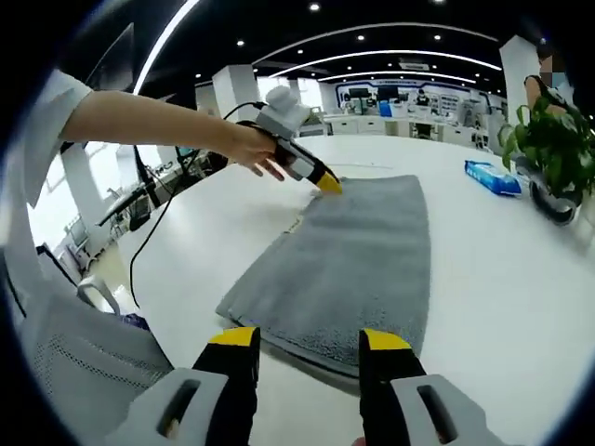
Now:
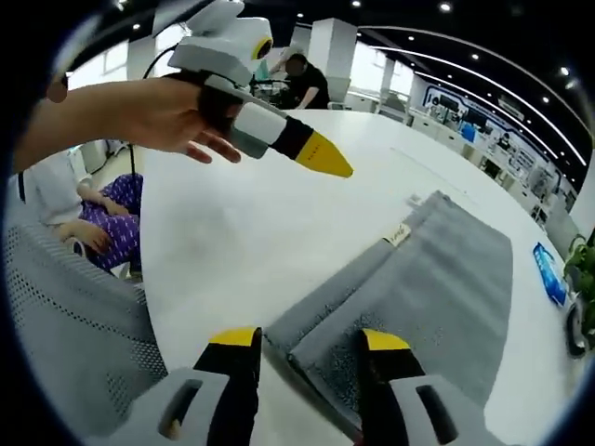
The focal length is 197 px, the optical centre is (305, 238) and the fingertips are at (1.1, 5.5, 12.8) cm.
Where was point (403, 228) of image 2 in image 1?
[299, 218]
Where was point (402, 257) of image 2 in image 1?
[294, 236]
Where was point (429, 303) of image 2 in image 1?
[325, 253]
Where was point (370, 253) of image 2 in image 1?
[272, 244]
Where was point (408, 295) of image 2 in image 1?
[304, 255]
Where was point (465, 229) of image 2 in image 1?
[359, 191]
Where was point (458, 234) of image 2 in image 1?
[349, 198]
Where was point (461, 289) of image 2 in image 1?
[360, 233]
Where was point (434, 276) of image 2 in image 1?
[326, 236]
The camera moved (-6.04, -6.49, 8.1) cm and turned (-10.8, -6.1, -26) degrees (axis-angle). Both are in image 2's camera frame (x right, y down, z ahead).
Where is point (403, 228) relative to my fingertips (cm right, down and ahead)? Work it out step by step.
Match in image 1: (299, 218)
Lens distortion: too large to triangulate
Depth ≈ 20.1 cm
Right of the camera ≈ 11.0 cm
Down from the camera ≈ -1.2 cm
From the fingertips = (right, down, depth) - fingertips = (11.0, -1.2, 20.1) - (1.1, 5.5, 12.8) = (9.9, -6.7, 7.3) cm
Would the fingertips close on that exact spot? no
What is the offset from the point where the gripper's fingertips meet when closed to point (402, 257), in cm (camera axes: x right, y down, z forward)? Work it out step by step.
Match in image 1: (294, 236)
Lens distortion: too large to triangulate
Depth ≈ 16.8 cm
Right of the camera ≈ 9.0 cm
Down from the camera ≈ 1.8 cm
From the fingertips = (right, down, depth) - fingertips = (9.0, 1.8, 16.8) - (1.1, 5.5, 12.8) = (7.9, -3.7, 4.0) cm
Would the fingertips close on that exact spot? no
